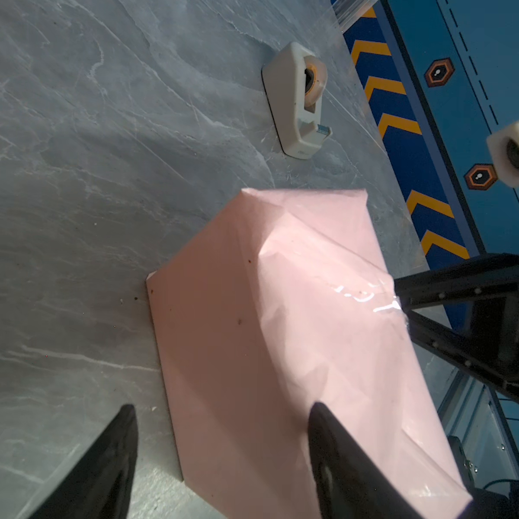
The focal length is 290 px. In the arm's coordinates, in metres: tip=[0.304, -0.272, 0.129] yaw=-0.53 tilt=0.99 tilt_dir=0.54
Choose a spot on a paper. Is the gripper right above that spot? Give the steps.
Paper: at (277, 314)
Where the gripper would land: (113, 399)
Offset right in the picture ≈ 0.019 m
Offset up in the picture ≈ 0.033 m
Picture right, in the arm's axes = (cos(yaw), sin(yaw)) = (cos(-0.53), sin(-0.53)) = (0.863, -0.506)
Picture up, in the arm's axes = (-sin(yaw), cos(yaw)) = (0.506, 0.863)
Move = offset right × picture right + offset up × picture up = 0.019 × (0.863, -0.506) + 0.033 × (0.506, 0.863) = (0.033, 0.019) m
Target = tip + move = (0.304, -0.272) + (0.033, 0.019) = (0.337, -0.253) m
Distance to move = √(0.033² + 0.019²) = 0.038 m
Lined up (within 0.02 m)? 0.038 ≥ 0.02, so no
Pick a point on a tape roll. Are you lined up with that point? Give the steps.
Tape roll: at (314, 67)
Where the gripper would land: (113, 399)
Offset right in the picture ≈ 0.169 m
Offset up in the picture ≈ 0.321 m
Picture right, in the arm's axes = (cos(yaw), sin(yaw)) = (cos(-0.53), sin(-0.53)) = (0.863, -0.506)
Picture up, in the arm's axes = (-sin(yaw), cos(yaw)) = (0.506, 0.863)
Move = offset right × picture right + offset up × picture up = 0.169 × (0.863, -0.506) + 0.321 × (0.506, 0.863) = (0.308, 0.192) m
Target = tip + move = (0.304, -0.272) + (0.308, 0.192) = (0.612, -0.080) m
Distance to move = √(0.308² + 0.192²) = 0.363 m
Lined up (within 0.02 m)? 0.363 ≥ 0.02, so no
